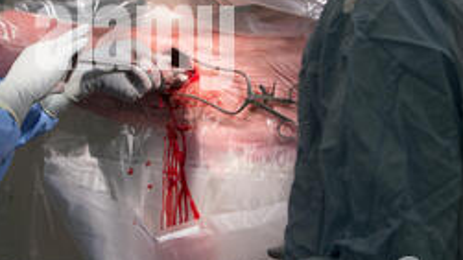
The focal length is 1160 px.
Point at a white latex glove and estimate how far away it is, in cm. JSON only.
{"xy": [107, 82], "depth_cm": 174.7}
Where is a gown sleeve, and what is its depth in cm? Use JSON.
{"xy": [373, 165], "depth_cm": 125.2}
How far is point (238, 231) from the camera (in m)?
1.79
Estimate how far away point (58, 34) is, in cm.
177.6
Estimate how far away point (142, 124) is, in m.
1.81
